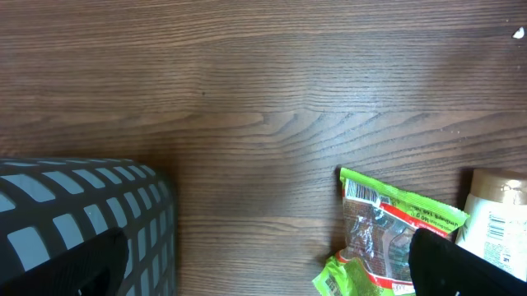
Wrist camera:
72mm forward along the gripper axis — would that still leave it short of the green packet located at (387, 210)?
yep
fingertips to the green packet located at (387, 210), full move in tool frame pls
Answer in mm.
right: 126, down: 105 and forward: 147
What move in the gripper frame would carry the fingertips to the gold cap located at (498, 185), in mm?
right: 232, down: 76 and forward: 149
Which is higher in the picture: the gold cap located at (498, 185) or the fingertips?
the gold cap located at (498, 185)
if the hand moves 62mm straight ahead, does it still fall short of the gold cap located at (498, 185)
yep
